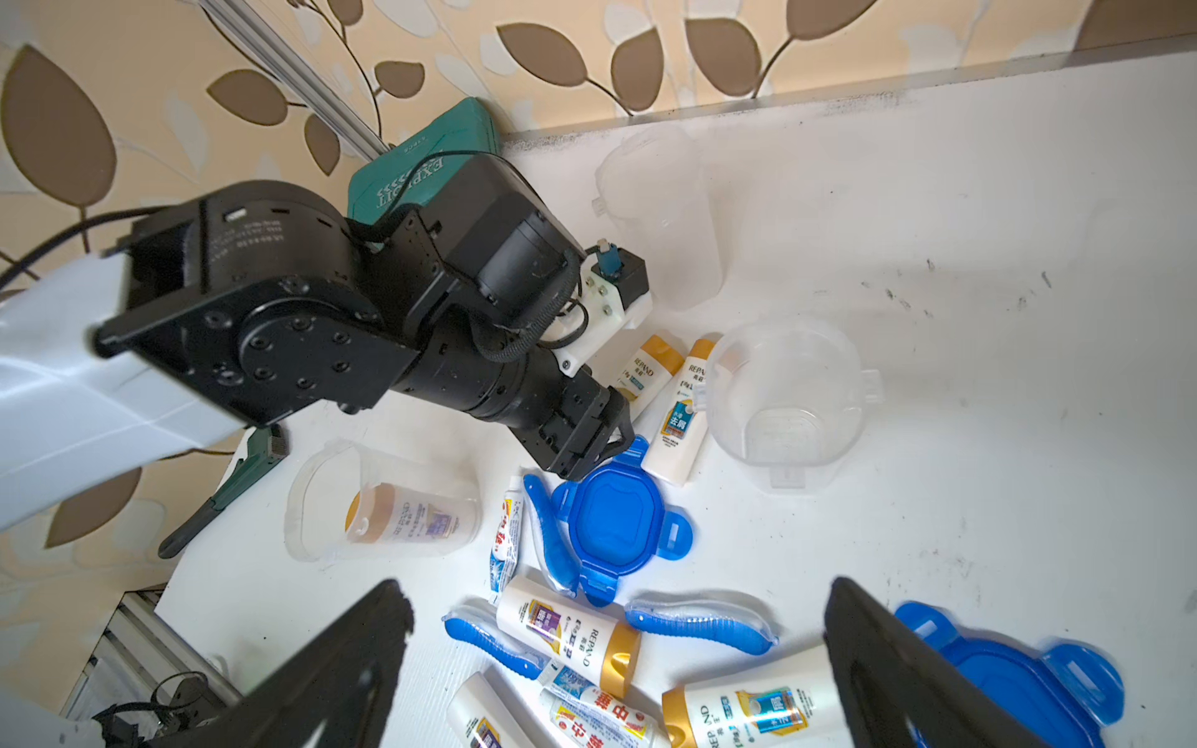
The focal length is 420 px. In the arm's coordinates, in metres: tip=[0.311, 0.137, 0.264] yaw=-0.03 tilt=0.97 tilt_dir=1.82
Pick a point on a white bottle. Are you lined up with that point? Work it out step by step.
White bottle: pixel (484, 725)
Going straight down, the gripper lands at: (738, 591)
Error right in the picture ≈ -0.199 m
Error up in the picture ≈ -0.091 m
Picture right, in the arm's axes = (cos(yaw), sin(yaw)) = (cos(-0.03), sin(-0.03)) = (1.000, -0.030)
Picture up, in the arm's axes = (-sin(yaw), cos(yaw)) = (0.030, 1.000)
Move = error right × picture right + error up × picture up = -0.199 × (1.000, -0.030) + (-0.091) × (0.030, 1.000) = (-0.202, -0.085) m
Target = tip + move = (0.311, 0.137) + (-0.202, -0.085) = (0.109, 0.052) m
Length of the move = √((-0.202)² + (-0.085)²) = 0.219 m
Lined up (within 0.02 m)? 0.219 ≥ 0.02, so no
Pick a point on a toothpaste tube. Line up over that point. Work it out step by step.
Toothpaste tube: pixel (505, 551)
Going straight down, the gripper lands at: (738, 591)
Error right in the picture ≈ -0.204 m
Error up in the picture ≈ 0.026 m
Picture right, in the arm's axes = (cos(yaw), sin(yaw)) = (cos(-0.03), sin(-0.03)) = (1.000, -0.030)
Picture up, in the arm's axes = (-sin(yaw), cos(yaw)) = (0.030, 1.000)
Move = error right × picture right + error up × picture up = -0.204 × (1.000, -0.030) + 0.026 × (0.030, 1.000) = (-0.203, 0.032) m
Target = tip + move = (0.311, 0.137) + (-0.203, 0.032) = (0.108, 0.169) m
Length of the move = √((-0.203)² + 0.032²) = 0.206 m
Lined up before moving (within 0.02 m)? 0.206 ≥ 0.02, so no
